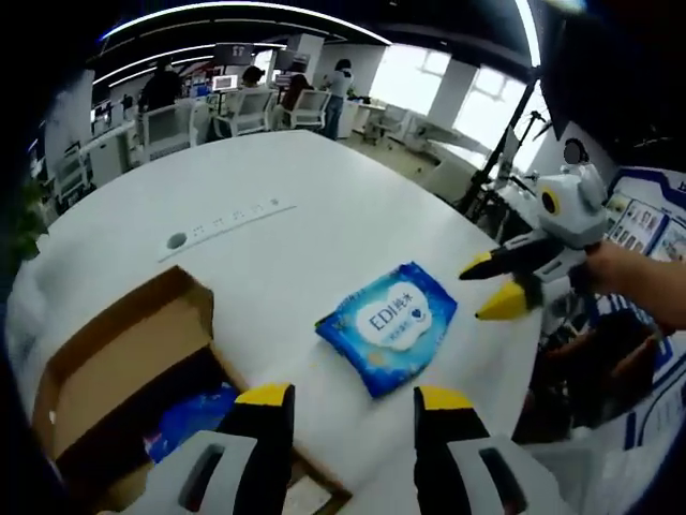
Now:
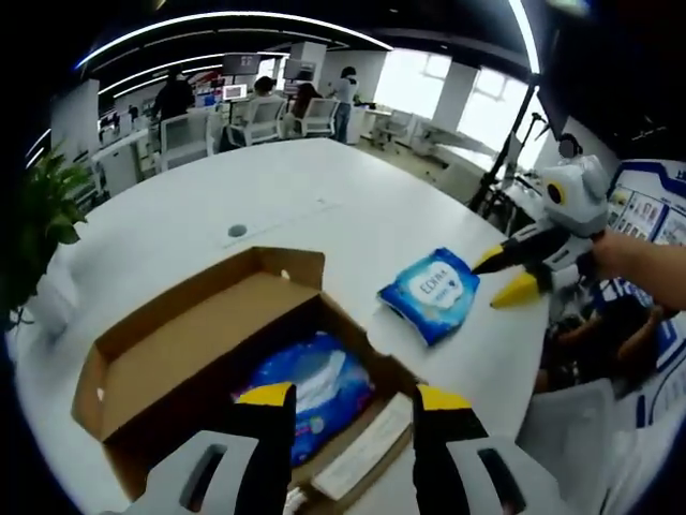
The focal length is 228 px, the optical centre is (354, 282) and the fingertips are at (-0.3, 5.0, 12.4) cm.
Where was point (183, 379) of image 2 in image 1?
[108, 411]
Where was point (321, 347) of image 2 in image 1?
[224, 402]
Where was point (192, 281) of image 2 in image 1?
[119, 305]
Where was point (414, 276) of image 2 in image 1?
[364, 304]
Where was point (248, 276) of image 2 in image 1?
[171, 299]
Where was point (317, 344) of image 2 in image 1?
[223, 397]
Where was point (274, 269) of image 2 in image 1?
[190, 296]
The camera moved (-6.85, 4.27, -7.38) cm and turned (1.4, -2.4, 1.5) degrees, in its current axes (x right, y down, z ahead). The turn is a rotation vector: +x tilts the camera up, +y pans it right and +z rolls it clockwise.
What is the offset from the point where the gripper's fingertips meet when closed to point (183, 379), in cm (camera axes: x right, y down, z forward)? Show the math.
Same point in image 1: (108, 411)
Lens distortion: too large to triangulate
Depth: about 13.5 cm
Right of the camera: about -14.1 cm
Down from the camera: about 8.0 cm
From the fingertips = (right, down, depth) - fingertips = (-14.1, 8.0, 13.5) - (-0.3, 5.0, 12.4) = (-13.8, 3.0, 1.1) cm
Between the fingers? no
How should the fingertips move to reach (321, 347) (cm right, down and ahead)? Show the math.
Same point in image 1: (224, 402)
Lens distortion: too large to triangulate
Depth: about 22.4 cm
Right of the camera: about -3.4 cm
Down from the camera: about 6.6 cm
From the fingertips = (right, down, depth) - fingertips = (-3.4, 6.6, 22.4) - (-0.3, 5.0, 12.4) = (-3.1, 1.6, 10.0) cm
Between the fingers? no
